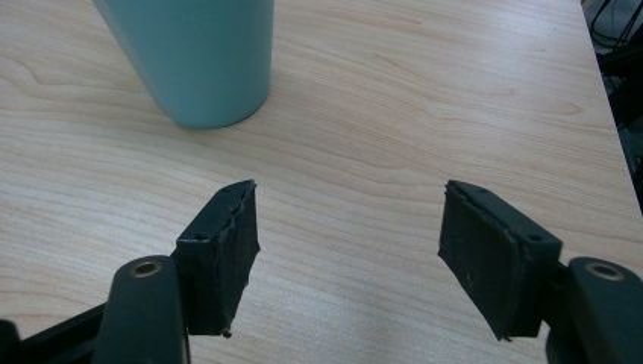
- From where this photo was taken, how far away is the woodgrain desk near [425, 114] in centimetres? Answer in JSON.
- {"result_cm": 20.2}
- depth from camera for pixel [316, 255]
Measure in centimetres. Answer in JSON.
- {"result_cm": 14.7}
- Quick one: depth of pixel [566, 298] in centimetres? Answer in JSON.
- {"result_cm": 6.3}
- Compute the depth of the teal mug near [197, 52] in camera coordinates. Measure in centimetres. Answer in JSON.
- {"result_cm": 14.1}
- How distant is pixel [625, 111] from the teal mug near [197, 52] in centimetres? Answer in JSON.
- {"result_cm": 136.2}
- How far does the camera sit from pixel [72, 247] in centimetres? Answer in JSON.
- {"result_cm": 14.2}
- Length of the straight line joining pixel [122, 29] and the woodgrain desk near [425, 114] in centimetres? Answer in JSON.
- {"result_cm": 16.3}
- Pixel [625, 111] closer than 44 cm to the lens? Answer in JSON.
- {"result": false}
